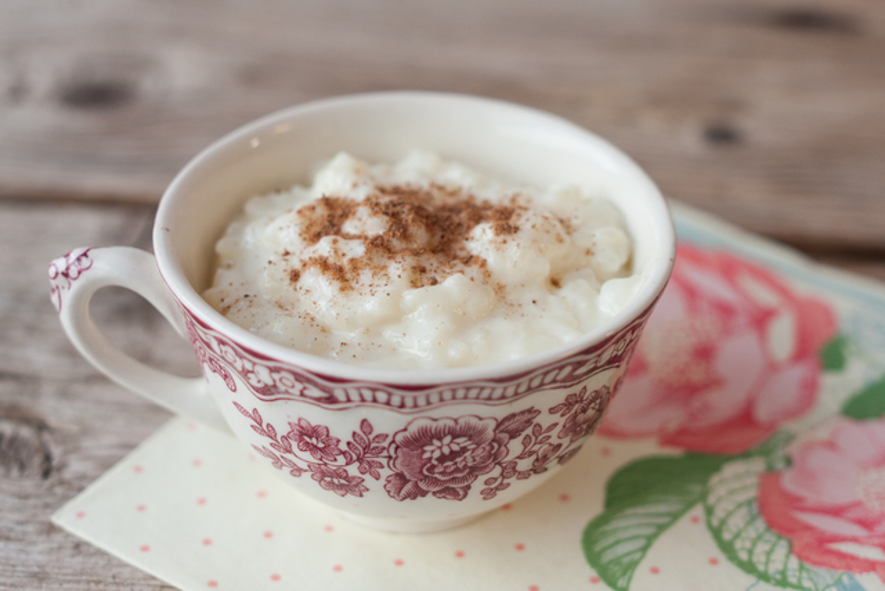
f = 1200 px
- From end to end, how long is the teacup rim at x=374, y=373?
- 9.1 centimeters.
